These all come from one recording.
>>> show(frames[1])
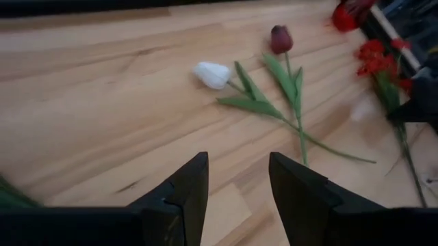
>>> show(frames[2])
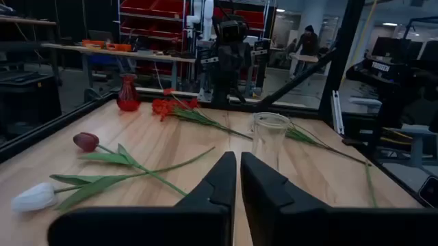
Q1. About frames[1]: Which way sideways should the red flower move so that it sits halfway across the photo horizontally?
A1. Left

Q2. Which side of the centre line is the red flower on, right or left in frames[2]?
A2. Left

